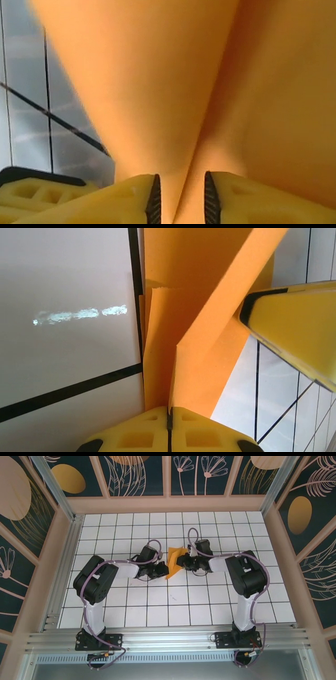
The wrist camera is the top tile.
**Question:** Would you say the paper located at (x=248, y=3) is less than 3 inches from the gripper's fingertips? (yes/no)
**Answer:** yes

